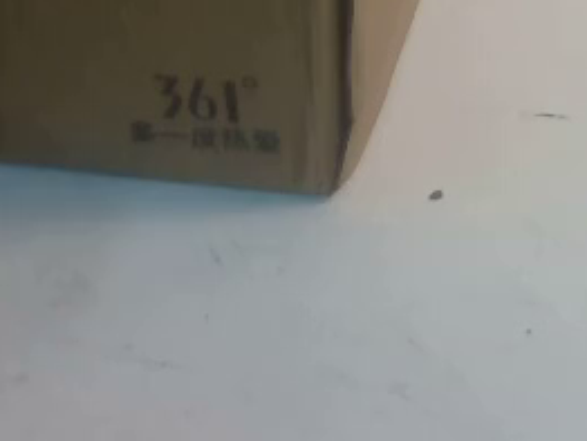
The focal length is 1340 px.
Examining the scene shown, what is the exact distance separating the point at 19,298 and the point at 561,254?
0.129m

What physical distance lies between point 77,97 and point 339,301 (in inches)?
3.24

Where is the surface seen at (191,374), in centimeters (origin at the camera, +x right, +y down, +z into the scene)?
(-2.2, 3.4, 30.2)

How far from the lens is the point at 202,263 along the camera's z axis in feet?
1.080

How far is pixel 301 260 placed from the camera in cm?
32.8

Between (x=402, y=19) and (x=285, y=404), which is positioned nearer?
(x=285, y=404)

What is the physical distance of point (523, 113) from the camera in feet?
1.209

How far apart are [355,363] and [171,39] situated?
3.41 inches

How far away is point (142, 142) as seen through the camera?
13.54 inches

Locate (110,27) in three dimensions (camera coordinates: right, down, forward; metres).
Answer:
(-0.042, -0.045, 0.320)

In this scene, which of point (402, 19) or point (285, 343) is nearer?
point (285, 343)

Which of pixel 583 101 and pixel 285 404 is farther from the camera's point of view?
pixel 583 101

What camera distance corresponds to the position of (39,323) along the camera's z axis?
317mm

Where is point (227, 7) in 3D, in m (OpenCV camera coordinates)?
(-0.015, -0.048, 0.308)

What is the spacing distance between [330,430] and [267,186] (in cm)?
8.1

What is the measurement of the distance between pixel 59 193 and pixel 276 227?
0.188 ft

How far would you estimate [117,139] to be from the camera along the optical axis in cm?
34.5

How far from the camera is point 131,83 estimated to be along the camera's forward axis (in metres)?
0.330

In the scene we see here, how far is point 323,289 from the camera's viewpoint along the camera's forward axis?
0.319 metres

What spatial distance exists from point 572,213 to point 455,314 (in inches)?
1.88

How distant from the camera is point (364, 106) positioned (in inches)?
13.12
